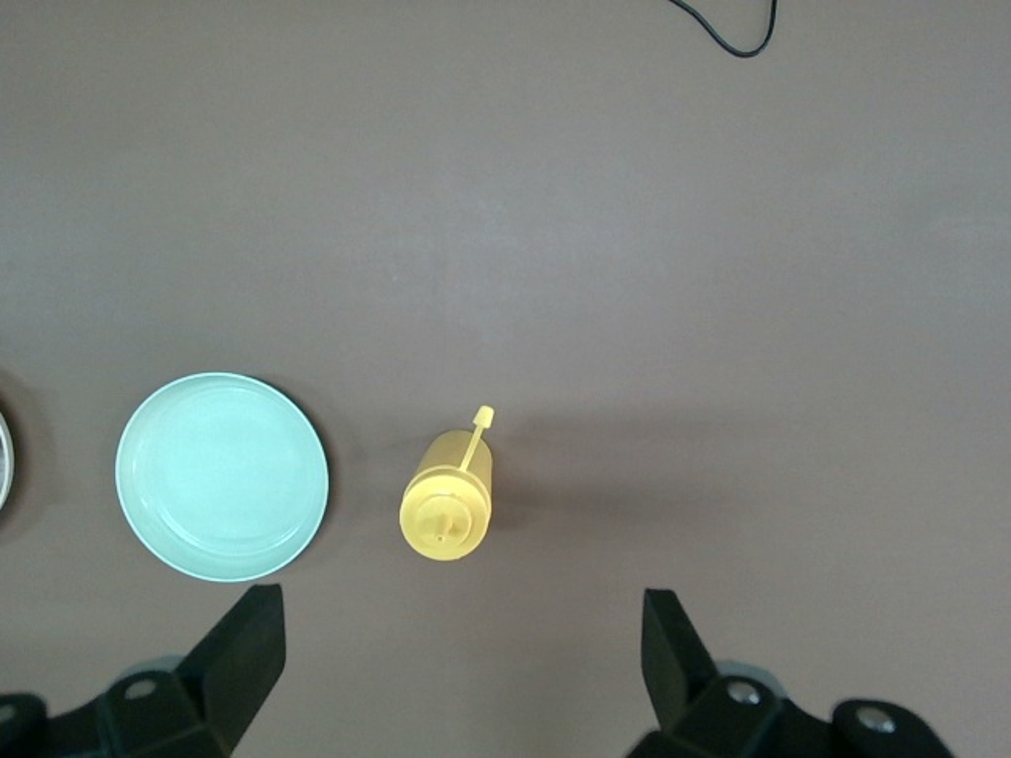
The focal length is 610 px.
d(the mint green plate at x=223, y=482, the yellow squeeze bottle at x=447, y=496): 29 centimetres
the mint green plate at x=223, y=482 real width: 20 centimetres
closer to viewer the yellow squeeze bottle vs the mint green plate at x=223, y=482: the yellow squeeze bottle
